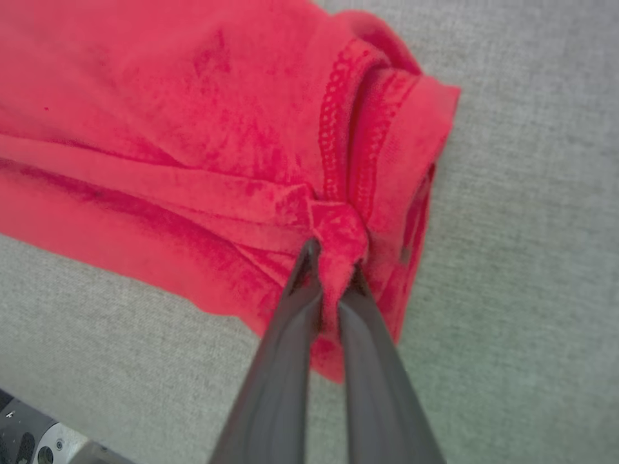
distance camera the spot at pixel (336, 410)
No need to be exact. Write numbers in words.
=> Eleven centimetres
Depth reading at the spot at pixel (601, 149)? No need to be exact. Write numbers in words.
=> Nine centimetres
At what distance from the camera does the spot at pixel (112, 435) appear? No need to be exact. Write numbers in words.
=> Thirteen centimetres
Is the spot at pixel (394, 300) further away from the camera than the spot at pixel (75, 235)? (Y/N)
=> N
